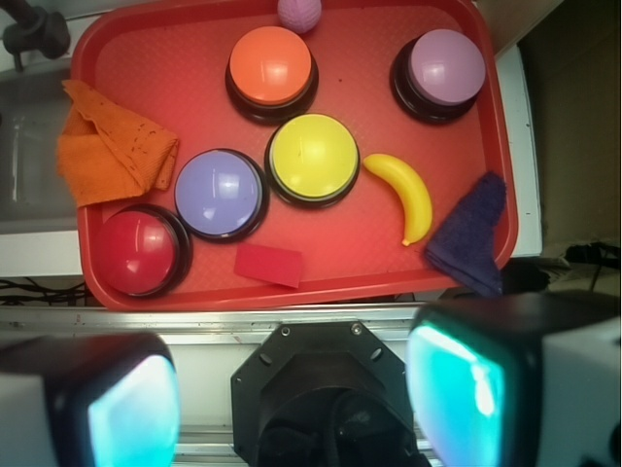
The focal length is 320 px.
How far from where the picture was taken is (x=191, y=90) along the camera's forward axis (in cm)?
32.1

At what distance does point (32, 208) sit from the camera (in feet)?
1.062

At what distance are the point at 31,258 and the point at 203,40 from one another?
0.293m

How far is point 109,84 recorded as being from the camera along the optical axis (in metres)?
0.322

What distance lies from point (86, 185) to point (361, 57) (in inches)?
11.74

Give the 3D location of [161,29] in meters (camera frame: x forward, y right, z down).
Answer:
(0.325, -0.142, -0.222)

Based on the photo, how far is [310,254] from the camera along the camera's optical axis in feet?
1.028

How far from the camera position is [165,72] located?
0.322 m

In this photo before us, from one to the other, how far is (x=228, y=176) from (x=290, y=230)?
7.8cm

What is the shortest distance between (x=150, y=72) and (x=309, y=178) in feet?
0.680

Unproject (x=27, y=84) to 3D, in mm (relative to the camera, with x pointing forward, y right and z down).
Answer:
(328, -302, -174)

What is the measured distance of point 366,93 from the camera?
321 millimetres

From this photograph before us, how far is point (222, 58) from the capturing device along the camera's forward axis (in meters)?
0.323

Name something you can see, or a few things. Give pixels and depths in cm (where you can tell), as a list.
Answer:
- glossy yellow toy banana [407, 195]
- red plastic tray [194, 78]: 32.2 cm
- pale-yellow dome button [313, 159]: 27.9 cm

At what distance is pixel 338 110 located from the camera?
0.320m
